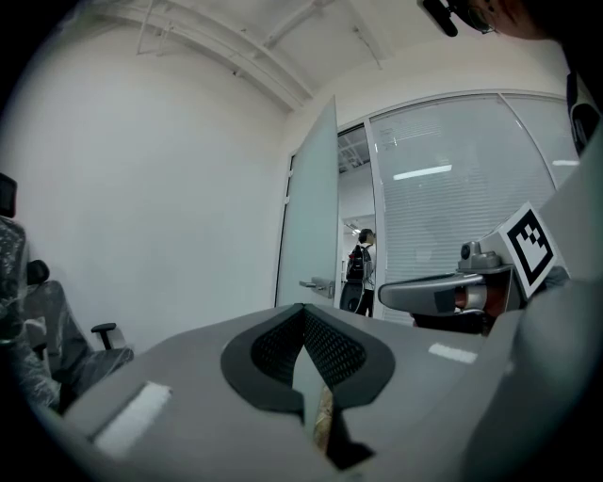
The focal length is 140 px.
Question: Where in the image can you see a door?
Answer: x=316, y=217

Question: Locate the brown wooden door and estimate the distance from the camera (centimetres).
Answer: I don't see any brown wooden door in this image.

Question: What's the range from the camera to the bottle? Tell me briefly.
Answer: The camera can't see the bottle from here.

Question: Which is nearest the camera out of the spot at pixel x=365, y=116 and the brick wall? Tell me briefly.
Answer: I can't answer that: there isn't a brick wall in the photo.

